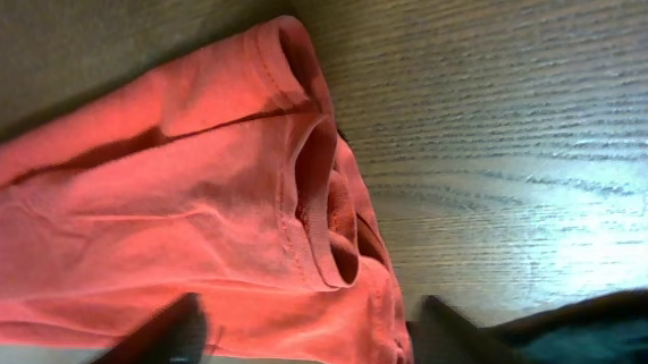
Is it the case that the spot at pixel column 41, row 294 is closer to the camera than the spot at pixel column 523, row 186? Reply YES or NO. NO
Compute the depth of the spot at pixel column 268, row 5 in camera coordinates. around 12.9 cm
Is distance camera to the spot at pixel column 318, row 5 smaller than 7.6 cm? Reply YES or NO. NO
Length of the straight line joining the spot at pixel column 328, row 137 and the spot at pixel column 41, row 294? around 21.5 cm
The spot at pixel column 540, row 191 from the spot at pixel column 149, row 172, distance? around 16.1 cm
Does the spot at pixel column 328, row 137 fall at a range of less than 20 cm from the camera? Reply YES or NO. YES
Depth to the spot at pixel column 149, row 172, please. around 16.1 cm
Let me know the depth of the spot at pixel column 540, row 191. around 14.1 cm
